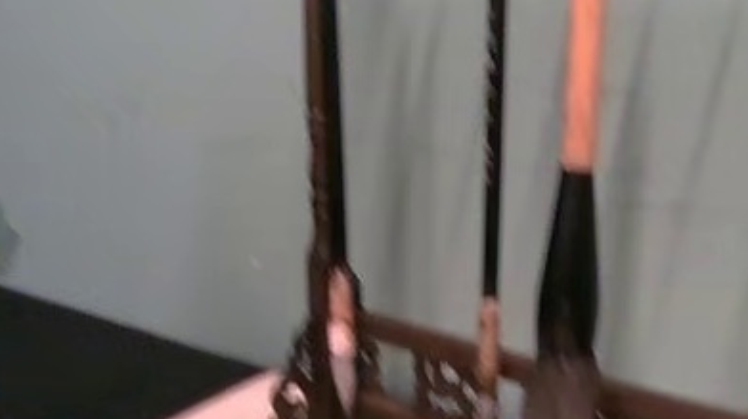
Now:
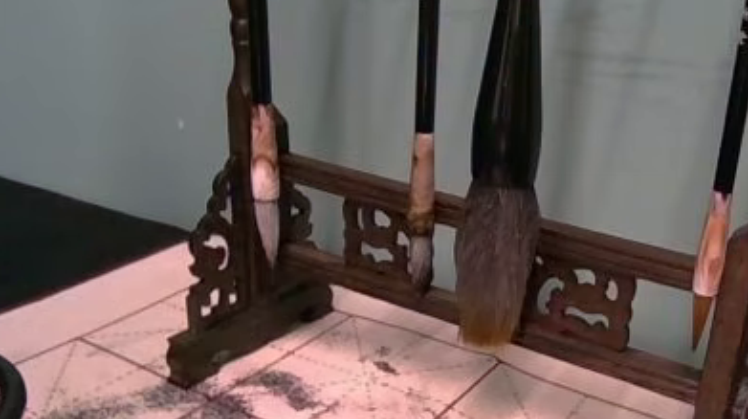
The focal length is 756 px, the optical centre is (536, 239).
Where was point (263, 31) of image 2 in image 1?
[340, 199]
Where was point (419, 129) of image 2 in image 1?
[485, 294]
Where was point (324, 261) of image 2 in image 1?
[395, 411]
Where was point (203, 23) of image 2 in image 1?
[280, 177]
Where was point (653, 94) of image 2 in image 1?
[702, 242]
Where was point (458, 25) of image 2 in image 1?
[515, 179]
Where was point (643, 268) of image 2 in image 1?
out of view
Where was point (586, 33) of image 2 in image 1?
[636, 186]
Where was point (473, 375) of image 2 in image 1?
out of view
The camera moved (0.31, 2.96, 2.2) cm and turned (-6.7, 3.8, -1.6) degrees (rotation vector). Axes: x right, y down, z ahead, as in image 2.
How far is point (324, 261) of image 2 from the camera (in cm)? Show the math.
In image 1: (395, 411)
Lens distortion: small
Without the rotation = (395, 411) rotated by (6.7, -3.8, 1.6) degrees = (342, 317)
Shift in y = 317 - 261 = 56 px
Pixels from centre = 317 - 239 = 78 px
Depth = (focal length × move down - pixels from centre × move ahead) / shift = (756 × 2.96 - 78 × 2.2) / 56 = (2237.76 - 171.6) / 56 = 2066.16 / 56 = 36.9 cm
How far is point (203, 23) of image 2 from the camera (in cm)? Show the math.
In image 1: (280, 177)
Lens distortion: small
Without the rotation = (280, 177) rotated by (6.7, -3.8, 1.6) degrees = (221, 76)
Shift in y = 76 - 23 = 53 px
Pixels from centre = 76 - 239 = -163 px
Depth = (focal length × move down - pixels from centre × move ahead) / shift = (756 × 2.96 - (-163) × 2.2) / 53 = (2237.76 - (-358.6)) / 53 = 2596.36 / 53 = 49.0 cm
